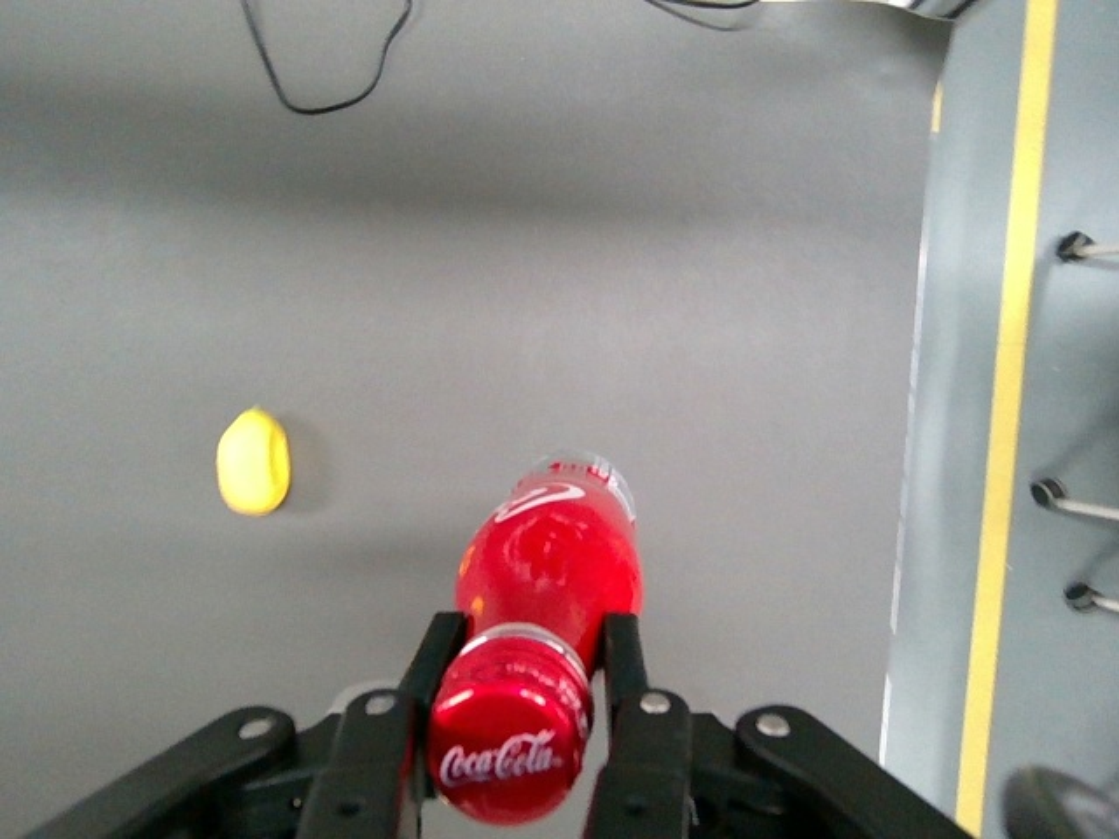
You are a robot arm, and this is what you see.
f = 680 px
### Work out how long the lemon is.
9.1 centimeters

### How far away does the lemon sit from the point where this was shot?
55.3 centimeters

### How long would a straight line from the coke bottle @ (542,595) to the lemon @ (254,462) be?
47.5 centimeters

